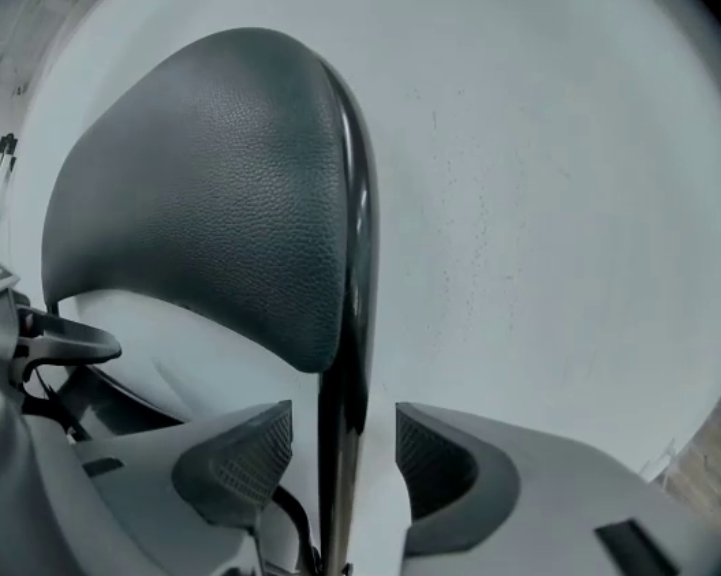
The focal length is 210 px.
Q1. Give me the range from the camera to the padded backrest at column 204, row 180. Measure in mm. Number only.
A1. 91

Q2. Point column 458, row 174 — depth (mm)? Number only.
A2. 104

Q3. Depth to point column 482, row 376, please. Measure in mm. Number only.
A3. 123

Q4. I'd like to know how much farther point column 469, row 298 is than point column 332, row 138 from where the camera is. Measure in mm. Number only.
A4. 25

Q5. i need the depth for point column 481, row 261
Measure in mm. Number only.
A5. 111

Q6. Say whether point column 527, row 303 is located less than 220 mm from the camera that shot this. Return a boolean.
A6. True

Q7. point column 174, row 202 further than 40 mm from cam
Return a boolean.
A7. True

